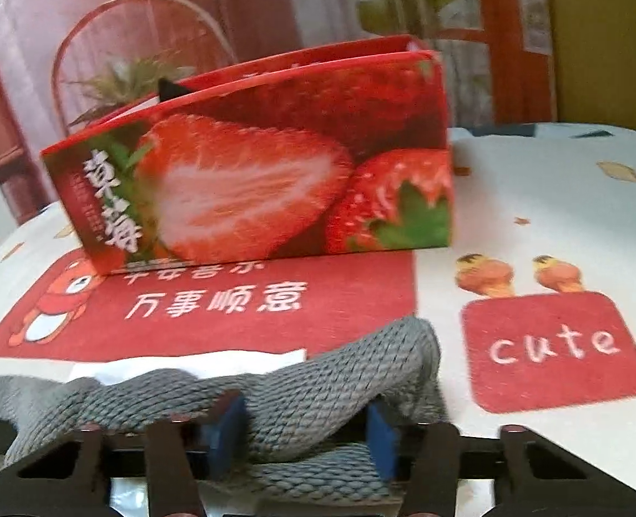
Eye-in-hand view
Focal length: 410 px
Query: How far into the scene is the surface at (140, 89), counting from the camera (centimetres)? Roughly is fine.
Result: 69
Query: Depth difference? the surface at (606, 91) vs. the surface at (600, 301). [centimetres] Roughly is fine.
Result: 31
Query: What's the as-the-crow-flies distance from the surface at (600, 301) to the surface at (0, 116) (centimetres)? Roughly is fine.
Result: 112
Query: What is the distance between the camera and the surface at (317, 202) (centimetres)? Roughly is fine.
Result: 27
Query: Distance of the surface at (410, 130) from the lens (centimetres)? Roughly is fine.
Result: 24
